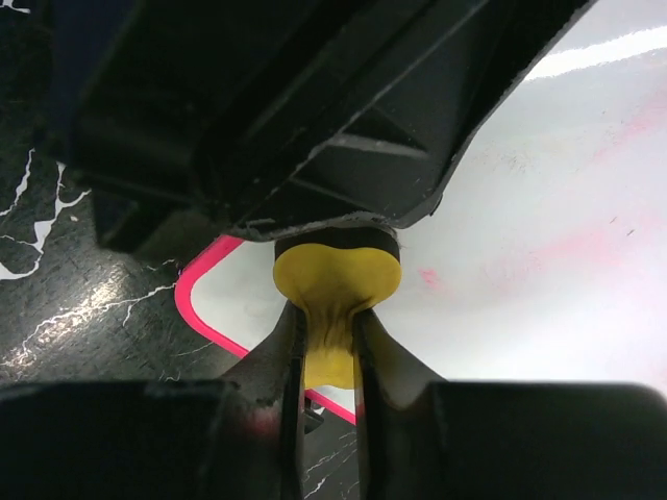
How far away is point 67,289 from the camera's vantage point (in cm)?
16.7

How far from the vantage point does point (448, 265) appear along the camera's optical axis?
140 mm

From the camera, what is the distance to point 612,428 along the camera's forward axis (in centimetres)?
3.2

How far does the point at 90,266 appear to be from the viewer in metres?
0.169

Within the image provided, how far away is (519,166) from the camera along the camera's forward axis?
0.114 meters

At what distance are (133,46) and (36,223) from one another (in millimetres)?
163

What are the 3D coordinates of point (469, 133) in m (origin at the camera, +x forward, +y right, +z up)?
(0.086, 0.028, 0.026)

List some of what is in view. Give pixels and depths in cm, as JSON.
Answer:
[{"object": "whiteboard", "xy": [542, 229], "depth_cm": 12.7}, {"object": "yellow eraser", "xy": [336, 273], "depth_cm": 11.9}]

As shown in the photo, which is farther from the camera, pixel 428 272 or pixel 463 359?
pixel 463 359

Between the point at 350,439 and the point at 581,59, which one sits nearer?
the point at 581,59

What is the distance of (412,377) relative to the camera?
0.078 m

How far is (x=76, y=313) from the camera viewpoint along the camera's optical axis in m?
0.171

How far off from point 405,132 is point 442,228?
0.192 feet

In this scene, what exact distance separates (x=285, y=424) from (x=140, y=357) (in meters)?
0.148

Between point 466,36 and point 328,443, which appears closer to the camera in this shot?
point 466,36

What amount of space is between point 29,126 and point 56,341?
0.285ft

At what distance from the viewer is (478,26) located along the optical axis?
0.062 m

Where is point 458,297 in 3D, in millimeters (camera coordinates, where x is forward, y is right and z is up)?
(150, 44, -16)
